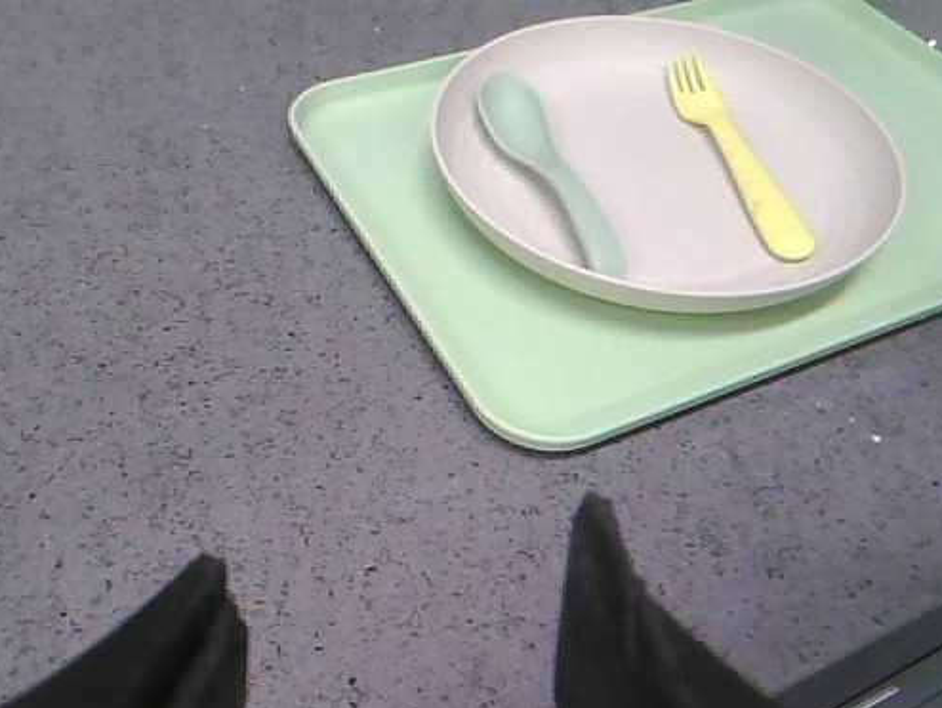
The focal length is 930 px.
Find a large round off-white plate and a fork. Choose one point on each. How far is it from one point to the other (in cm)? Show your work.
Large round off-white plate: pixel (653, 166), depth ~ 47.7 cm
Fork: pixel (698, 100), depth ~ 50.5 cm
Difference in the image plane ~ 5.3 cm
Depth difference = 50.5 - 47.7 = 2.8 cm
Total distance = sqrt(difference in the image plane**2 + depth difference**2) = sqrt(5.3**2 + 2.8**2) = 6.0 cm
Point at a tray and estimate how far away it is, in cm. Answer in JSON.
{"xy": [563, 371], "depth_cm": 38.8}
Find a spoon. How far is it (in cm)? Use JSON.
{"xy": [508, 105], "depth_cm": 47.5}
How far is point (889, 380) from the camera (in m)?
0.395
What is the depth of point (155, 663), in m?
0.089
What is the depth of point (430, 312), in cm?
40.6
